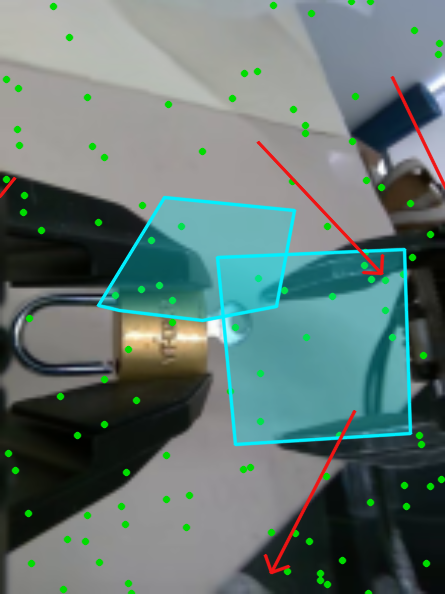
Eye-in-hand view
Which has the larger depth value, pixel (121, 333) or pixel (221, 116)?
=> Pixel (221, 116) is deeper.
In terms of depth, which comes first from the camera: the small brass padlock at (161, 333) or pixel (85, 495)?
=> Pixel (85, 495) sits closer.
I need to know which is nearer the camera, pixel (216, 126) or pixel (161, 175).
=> Pixel (161, 175).
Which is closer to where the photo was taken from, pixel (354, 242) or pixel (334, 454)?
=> Pixel (334, 454), by the look of it.
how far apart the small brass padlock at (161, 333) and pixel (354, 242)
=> About 7.9 cm apart.
